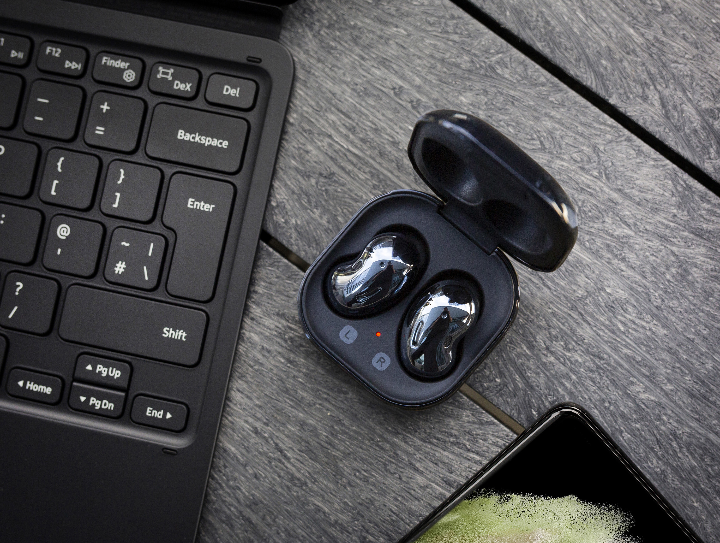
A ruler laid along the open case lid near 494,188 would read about five centimetres.
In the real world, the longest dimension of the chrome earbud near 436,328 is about three centimetres.
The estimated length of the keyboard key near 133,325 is four centimetres.
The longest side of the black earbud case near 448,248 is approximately seven centimetres.
